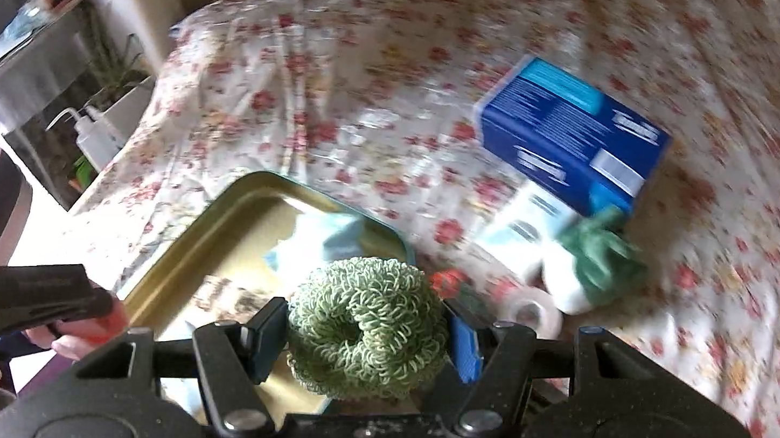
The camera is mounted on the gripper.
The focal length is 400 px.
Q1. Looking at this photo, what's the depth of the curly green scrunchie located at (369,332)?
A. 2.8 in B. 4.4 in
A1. B

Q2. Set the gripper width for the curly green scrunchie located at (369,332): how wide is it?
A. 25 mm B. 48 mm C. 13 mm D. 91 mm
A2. B

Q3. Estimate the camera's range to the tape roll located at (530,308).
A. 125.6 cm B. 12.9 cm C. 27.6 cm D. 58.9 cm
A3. C

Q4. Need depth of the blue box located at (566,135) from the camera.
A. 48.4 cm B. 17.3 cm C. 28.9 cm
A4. C

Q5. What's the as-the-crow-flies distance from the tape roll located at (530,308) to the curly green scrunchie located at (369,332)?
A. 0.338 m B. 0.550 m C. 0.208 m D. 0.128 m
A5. C

